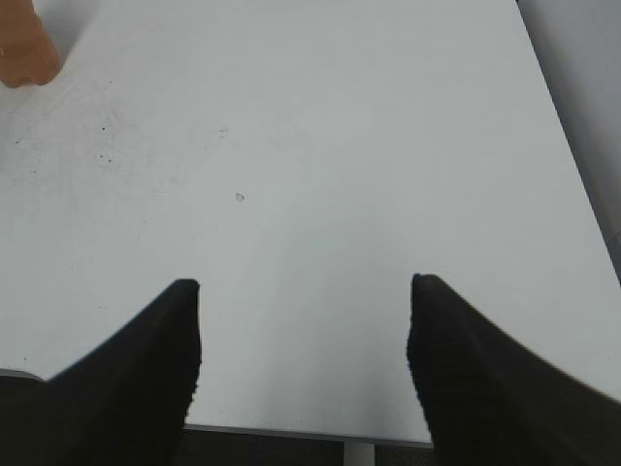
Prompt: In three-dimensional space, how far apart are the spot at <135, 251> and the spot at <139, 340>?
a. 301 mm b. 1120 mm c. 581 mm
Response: a.

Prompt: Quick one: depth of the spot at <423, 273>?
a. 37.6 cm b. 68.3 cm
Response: a.

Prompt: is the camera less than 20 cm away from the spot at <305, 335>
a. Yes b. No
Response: b.

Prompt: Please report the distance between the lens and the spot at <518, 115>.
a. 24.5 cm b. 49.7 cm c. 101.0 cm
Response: b.

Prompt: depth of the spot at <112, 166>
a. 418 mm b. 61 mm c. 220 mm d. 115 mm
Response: a.

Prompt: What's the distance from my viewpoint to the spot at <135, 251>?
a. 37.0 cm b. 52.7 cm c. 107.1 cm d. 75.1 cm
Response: a.

